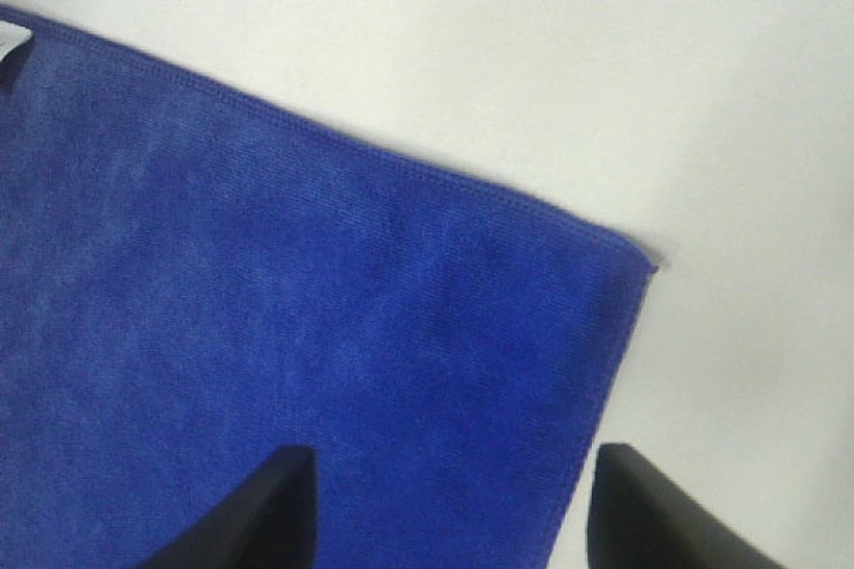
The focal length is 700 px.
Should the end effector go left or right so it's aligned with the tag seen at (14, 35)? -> left
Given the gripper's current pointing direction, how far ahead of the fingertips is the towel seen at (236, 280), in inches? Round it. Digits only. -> 6
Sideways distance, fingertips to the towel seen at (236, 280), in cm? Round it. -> left by 8
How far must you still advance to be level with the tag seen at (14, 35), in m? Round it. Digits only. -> 0.19
